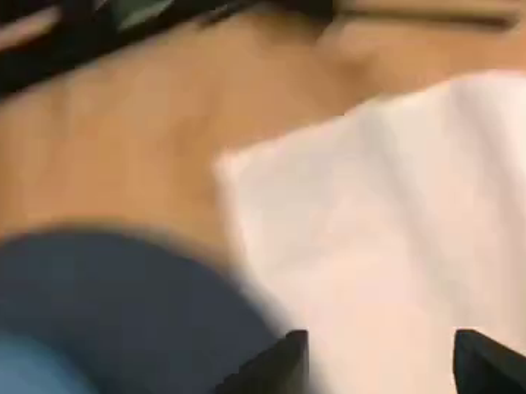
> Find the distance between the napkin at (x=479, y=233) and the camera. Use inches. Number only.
10.6
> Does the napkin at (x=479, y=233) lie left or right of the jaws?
right
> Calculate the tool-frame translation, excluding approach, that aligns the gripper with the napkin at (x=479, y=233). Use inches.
2.9 to the right, then 0.9 down
